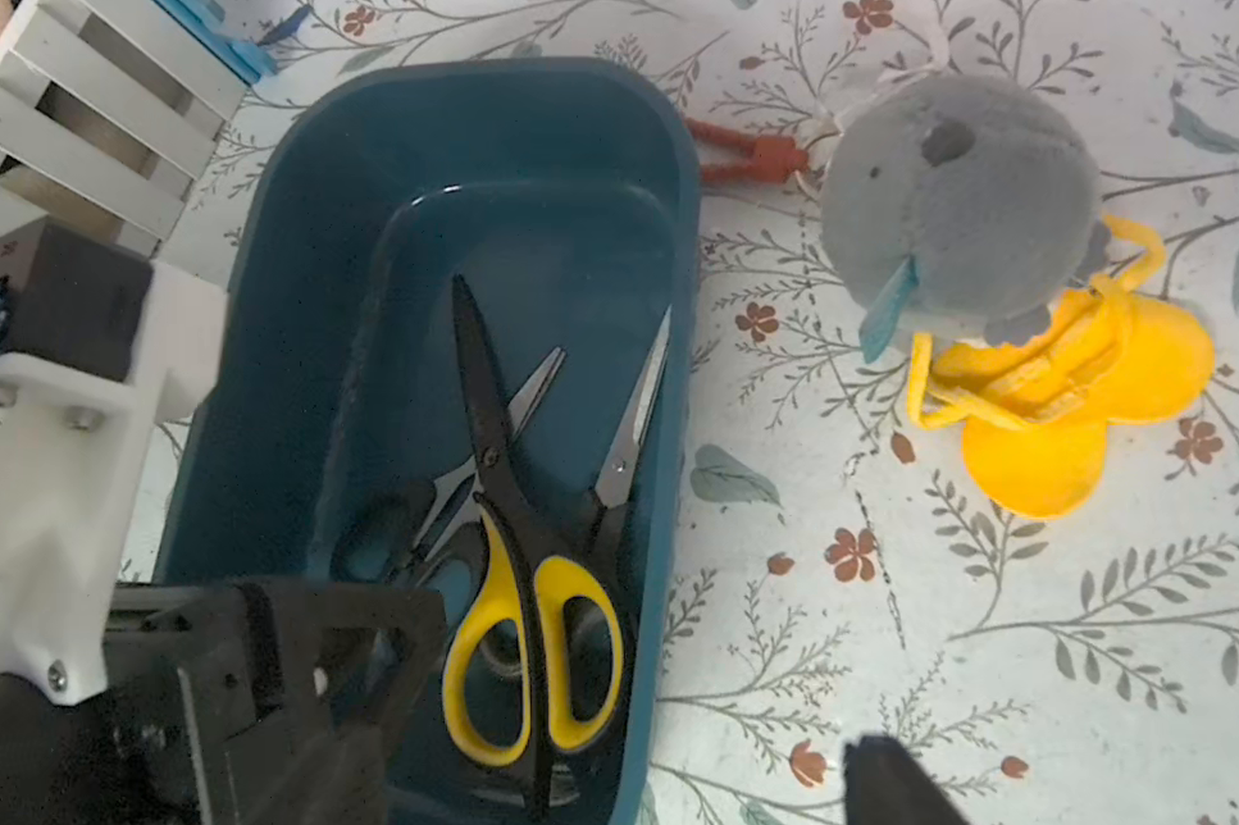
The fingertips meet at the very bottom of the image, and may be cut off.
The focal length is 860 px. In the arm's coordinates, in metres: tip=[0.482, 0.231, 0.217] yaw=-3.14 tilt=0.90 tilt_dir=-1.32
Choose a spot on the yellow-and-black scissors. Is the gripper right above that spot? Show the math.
Yellow-and-black scissors: pixel (540, 563)
Spot straight below the gripper: (787, 728)
Offset right in the image: about -0.075 m
Offset up in the image: about 0.045 m
Image right, in the arm's axes = (cos(yaw), sin(yaw)) = (cos(-3.14), sin(-3.14)) = (-1.000, -0.002)
Image up, in the arm's axes = (-sin(yaw), cos(yaw)) = (0.002, -1.000)
Move = offset right * image right + offset up * image up = -0.075 * (-1.000, -0.002) + 0.045 * (0.002, -1.000) = (0.075, -0.045) m
Goal = tip + move = (0.482, 0.231) + (0.075, -0.045) = (0.557, 0.186) m
Distance to move = sqrt(0.075^2 + (-0.045)^2) = 0.087 m
Lined up (within 0.02 m)? 0.087 >= 0.02, so no
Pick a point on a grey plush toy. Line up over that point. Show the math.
Grey plush toy: pixel (959, 205)
Spot straight below the gripper: (787, 728)
Offset right in the image: about 0.062 m
Offset up in the image: about 0.123 m
Image right, in the arm's axes = (cos(yaw), sin(yaw)) = (cos(-3.14), sin(-3.14)) = (-1.000, -0.002)
Image up, in the arm's axes = (-sin(yaw), cos(yaw)) = (0.002, -1.000)
Move = offset right * image right + offset up * image up = 0.062 * (-1.000, -0.002) + 0.123 * (0.002, -1.000) = (-0.062, -0.123) m
Goal = tip + move = (0.482, 0.231) + (-0.062, -0.123) = (0.420, 0.108) m
Distance to move = sqrt((-0.062)^2 + (-0.123)^2) = 0.138 m
Lined up before moving (within 0.02 m)? 0.138 >= 0.02, so no
